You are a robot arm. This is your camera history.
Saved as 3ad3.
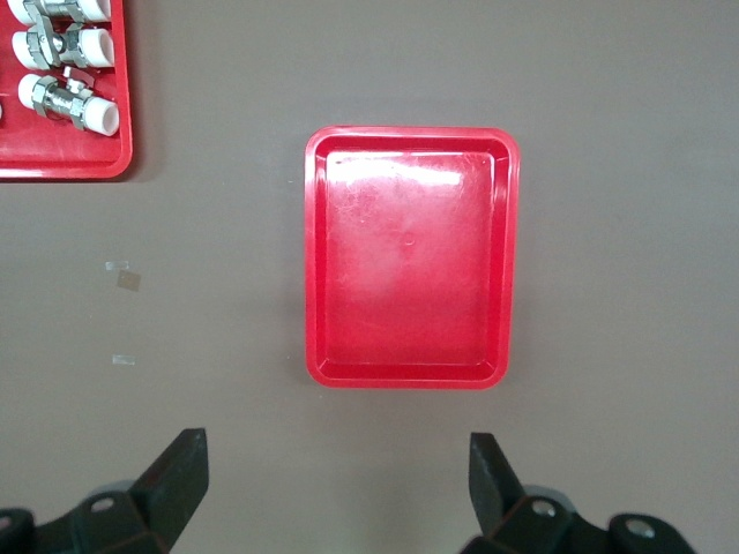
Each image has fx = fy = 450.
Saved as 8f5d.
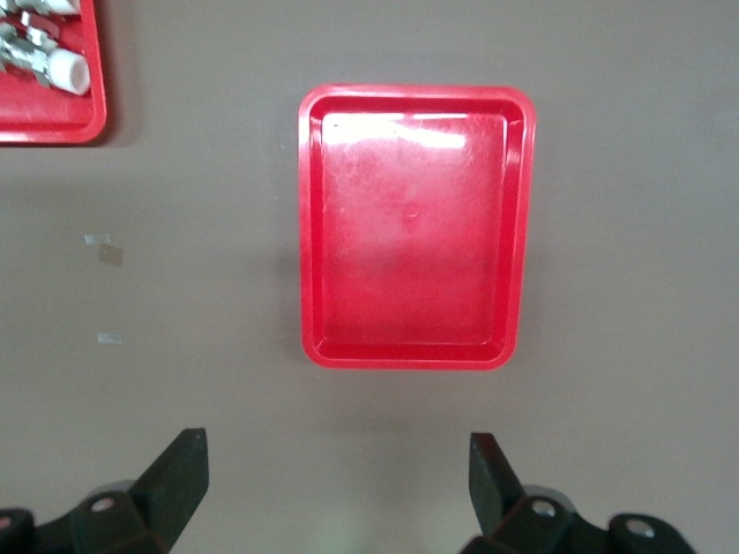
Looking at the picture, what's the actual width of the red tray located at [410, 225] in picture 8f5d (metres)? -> 0.265 m.
